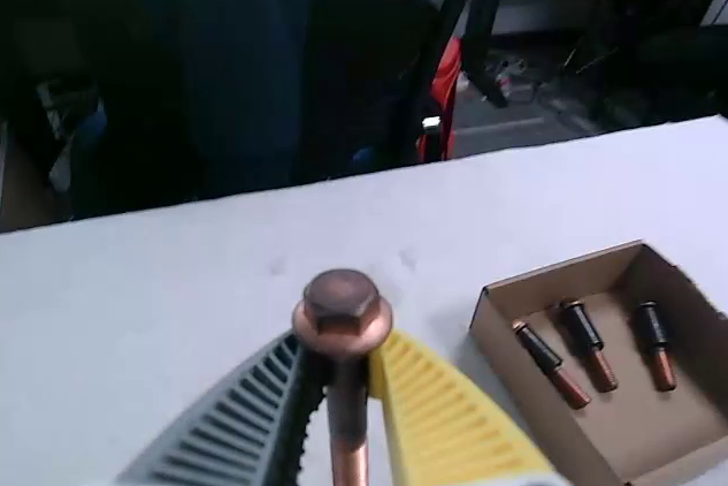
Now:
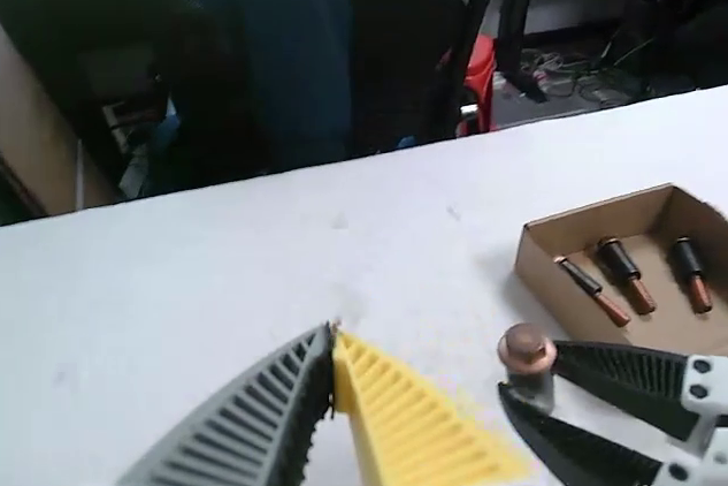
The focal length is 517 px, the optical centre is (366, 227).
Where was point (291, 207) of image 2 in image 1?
[223, 242]
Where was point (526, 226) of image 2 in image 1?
[485, 288]
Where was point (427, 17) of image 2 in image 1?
[390, 25]
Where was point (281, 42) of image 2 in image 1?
[223, 45]
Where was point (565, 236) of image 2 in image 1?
[526, 298]
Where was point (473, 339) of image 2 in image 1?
hidden
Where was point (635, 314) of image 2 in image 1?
[595, 392]
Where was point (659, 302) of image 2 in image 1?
[620, 379]
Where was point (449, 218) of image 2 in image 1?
[401, 265]
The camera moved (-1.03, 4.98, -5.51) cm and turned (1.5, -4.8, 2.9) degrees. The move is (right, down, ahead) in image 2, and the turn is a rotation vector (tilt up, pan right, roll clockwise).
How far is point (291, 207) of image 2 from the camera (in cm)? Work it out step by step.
In image 1: (223, 242)
Lens distortion: small
Corrected for the turn = (223, 242) rotated by (-1.5, 4.8, -2.9) degrees = (270, 261)
Shift in y = 261 − 207 = 54 px
Pixels from centre = 261 − 227 = 34 px
Depth = (focal length × move down − pixels from centre × move ahead) / shift = (517 × 4.98 − 34 × (-5.51)) / 54 = (2574.66 − (-187.34)) / 54 = 2762 / 54 = 51.1 cm
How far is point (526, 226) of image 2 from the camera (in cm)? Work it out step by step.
In image 1: (485, 288)
Lens distortion: small
Corrected for the turn = (485, 288) rotated by (-1.5, 4.8, -2.9) degrees = (535, 296)
Shift in y = 296 − 226 = 70 px
Pixels from centre = 296 − 227 = 69 px
Depth = (focal length × move down − pixels from centre × move ahead) / shift = (517 × 4.98 − 69 × (-5.51)) / 70 = (2574.66 − (-380.19)) / 70 = 2954.85 / 70 = 42.2 cm
